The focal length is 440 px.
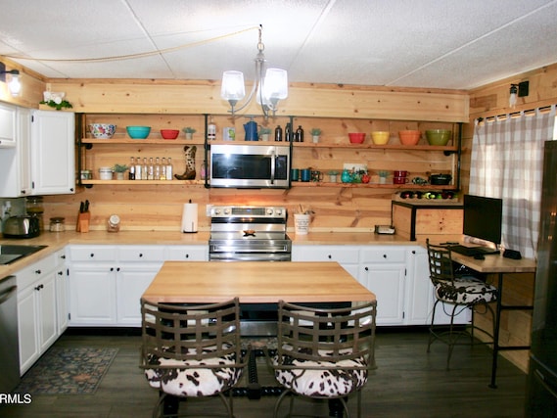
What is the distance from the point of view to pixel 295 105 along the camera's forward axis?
4400 mm

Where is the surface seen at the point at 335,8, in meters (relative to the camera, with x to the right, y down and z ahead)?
(0.30, -1.08, 2.36)

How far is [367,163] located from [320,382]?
3091mm

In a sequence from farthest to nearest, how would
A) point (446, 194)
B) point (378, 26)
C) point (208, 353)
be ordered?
point (446, 194) > point (378, 26) > point (208, 353)

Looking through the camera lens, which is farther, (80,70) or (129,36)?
(80,70)

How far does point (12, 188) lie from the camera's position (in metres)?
3.62

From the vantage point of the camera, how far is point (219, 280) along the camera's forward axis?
2.59m

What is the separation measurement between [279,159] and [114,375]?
2389 mm

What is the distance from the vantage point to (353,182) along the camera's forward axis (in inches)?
179

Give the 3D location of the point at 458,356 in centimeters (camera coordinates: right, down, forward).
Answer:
(154, 126, 376)

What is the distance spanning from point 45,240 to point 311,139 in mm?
2708

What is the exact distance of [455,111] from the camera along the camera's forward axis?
457 cm

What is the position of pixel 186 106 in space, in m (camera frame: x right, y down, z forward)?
(-0.91, -1.02, 4.33)

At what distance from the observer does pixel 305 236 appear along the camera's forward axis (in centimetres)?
441

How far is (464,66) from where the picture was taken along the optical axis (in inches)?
140

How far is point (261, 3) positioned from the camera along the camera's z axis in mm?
2314

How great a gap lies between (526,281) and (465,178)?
52.4 inches

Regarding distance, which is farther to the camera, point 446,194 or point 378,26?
point 446,194

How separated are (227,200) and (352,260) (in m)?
1.43

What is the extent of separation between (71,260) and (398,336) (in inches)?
122

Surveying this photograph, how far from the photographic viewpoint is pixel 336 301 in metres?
2.34

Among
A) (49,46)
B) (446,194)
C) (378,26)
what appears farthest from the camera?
(446,194)

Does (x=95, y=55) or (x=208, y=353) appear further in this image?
(x=95, y=55)
